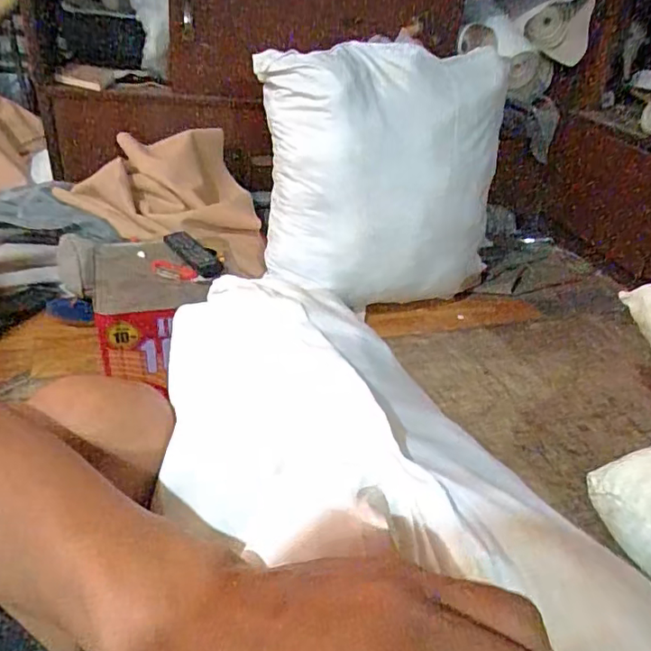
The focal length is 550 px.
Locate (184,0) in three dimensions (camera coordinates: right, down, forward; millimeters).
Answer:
(-314, -723, 1221)

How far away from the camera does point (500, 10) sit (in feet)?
4.258

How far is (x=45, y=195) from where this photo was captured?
1.241 m

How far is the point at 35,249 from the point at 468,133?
968mm

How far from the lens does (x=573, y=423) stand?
101.9 cm

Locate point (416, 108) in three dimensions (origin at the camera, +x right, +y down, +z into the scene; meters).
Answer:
(0.180, -0.430, 1.089)

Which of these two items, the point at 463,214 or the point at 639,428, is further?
the point at 463,214

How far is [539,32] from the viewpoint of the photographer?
1.372m

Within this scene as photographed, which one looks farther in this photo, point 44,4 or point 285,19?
point 44,4

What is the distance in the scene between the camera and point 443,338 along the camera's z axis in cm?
122.5

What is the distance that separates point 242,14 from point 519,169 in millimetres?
1044

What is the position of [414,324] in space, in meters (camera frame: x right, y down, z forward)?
(0.202, -0.003, 1.246)

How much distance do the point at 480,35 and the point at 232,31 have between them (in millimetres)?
664

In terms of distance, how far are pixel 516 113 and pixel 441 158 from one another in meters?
0.606

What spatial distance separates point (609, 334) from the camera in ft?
4.016

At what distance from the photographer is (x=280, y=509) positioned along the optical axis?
1.010 feet

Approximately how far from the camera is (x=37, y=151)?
60.36 inches

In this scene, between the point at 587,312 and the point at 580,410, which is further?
the point at 587,312

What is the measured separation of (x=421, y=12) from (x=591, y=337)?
0.819 meters

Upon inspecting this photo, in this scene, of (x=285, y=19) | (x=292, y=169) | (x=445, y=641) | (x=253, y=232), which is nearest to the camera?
(x=445, y=641)

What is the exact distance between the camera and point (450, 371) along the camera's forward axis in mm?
1121

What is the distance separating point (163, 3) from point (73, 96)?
0.386m

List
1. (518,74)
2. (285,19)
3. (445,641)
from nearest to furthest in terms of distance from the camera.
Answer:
(445,641)
(285,19)
(518,74)
